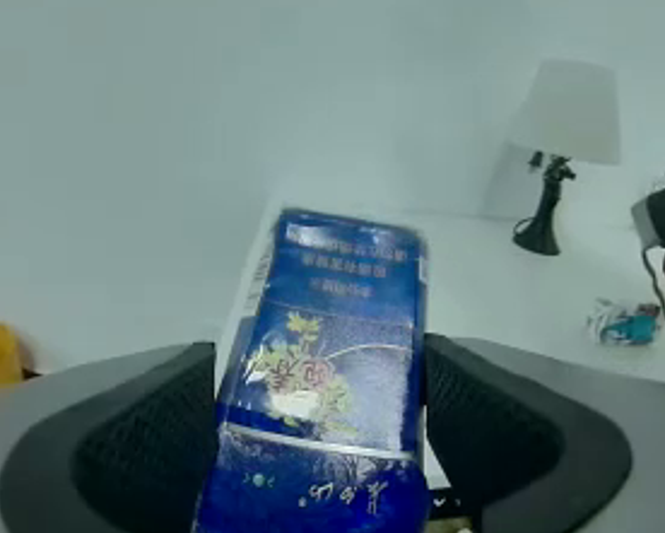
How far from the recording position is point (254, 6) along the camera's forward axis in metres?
0.61

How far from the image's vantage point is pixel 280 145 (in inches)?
29.52

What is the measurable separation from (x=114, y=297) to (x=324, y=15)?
0.88 meters

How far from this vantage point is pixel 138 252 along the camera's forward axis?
33.42 inches

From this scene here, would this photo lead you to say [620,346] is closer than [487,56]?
Yes

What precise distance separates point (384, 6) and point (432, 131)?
292 mm

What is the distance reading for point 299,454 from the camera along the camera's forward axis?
0.315ft

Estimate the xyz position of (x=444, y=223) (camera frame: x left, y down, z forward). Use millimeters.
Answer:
(-254, -91, 813)

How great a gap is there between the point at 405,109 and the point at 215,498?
0.77 m

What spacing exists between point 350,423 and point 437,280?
489mm

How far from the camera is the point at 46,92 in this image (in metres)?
0.66

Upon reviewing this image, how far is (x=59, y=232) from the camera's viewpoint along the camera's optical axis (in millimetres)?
823

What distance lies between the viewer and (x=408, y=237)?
0.407 feet

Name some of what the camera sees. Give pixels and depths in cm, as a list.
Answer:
- blue packet (319, 379): 10.7 cm

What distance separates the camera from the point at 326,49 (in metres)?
0.66

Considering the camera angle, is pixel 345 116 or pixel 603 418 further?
pixel 345 116

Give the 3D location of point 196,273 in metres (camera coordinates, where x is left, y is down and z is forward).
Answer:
(0.331, 0.027, 0.877)

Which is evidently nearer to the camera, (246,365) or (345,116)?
(246,365)
